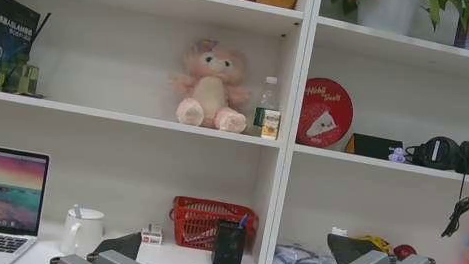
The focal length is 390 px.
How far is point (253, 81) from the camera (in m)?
1.266
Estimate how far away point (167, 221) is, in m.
1.273
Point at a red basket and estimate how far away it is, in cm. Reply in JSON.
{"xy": [194, 215], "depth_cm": 109.2}
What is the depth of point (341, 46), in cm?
121.6
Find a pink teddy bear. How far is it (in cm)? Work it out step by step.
Pixel: (212, 90)
Edges: (173, 81), (244, 88)
Apparent span = √((244 - 173)² + (88 - 81)²) = 71 px
Actual span ≈ 21.3 cm
Depth = focal length · actual span / apparent span = 390 · 21.3 / 71 = 117.0 cm
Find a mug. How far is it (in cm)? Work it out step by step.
Pixel: (83, 223)
Edges: (65, 229), (103, 236)
Apparent span = √((103 - 65)² + (236 - 229)²) = 39 px
Actual span ≈ 8.8 cm
Depth = focal length · actual span / apparent span = 390 · 8.8 / 39 = 88.0 cm
